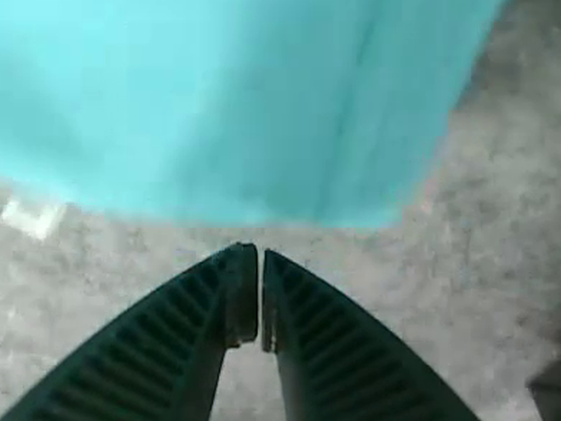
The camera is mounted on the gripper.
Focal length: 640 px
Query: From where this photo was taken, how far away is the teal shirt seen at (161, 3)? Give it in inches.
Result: Looks like 5 in.
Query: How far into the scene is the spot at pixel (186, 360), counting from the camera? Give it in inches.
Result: Depth: 4 in.
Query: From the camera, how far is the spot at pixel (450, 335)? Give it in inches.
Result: That's 8 in.
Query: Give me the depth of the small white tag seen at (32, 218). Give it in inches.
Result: Approximately 7 in.
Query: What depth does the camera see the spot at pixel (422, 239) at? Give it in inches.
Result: The camera is 6 in from the spot at pixel (422, 239).
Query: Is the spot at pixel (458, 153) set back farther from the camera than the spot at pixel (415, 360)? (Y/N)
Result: Y
